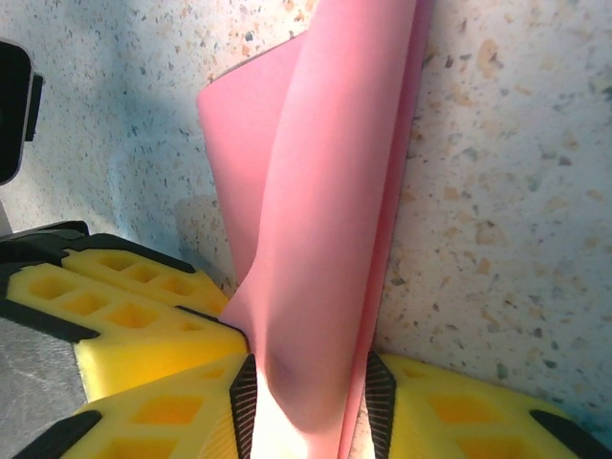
[INFO] measured depth of the spot at (112, 334): 8.4 centimetres.
[INFO] the spot at (53, 152) depth estimate: 24.6 centimetres.
[INFO] the spot at (453, 104) vs the spot at (207, 260) farther: The spot at (207, 260).
[INFO] measured depth of the spot at (69, 302): 9.2 centimetres.
[INFO] shallower of the spot at (338, 248) and the spot at (34, 116): The spot at (338, 248).
[INFO] line length the spot at (207, 260) to the spot at (453, 104): 10.1 centimetres.
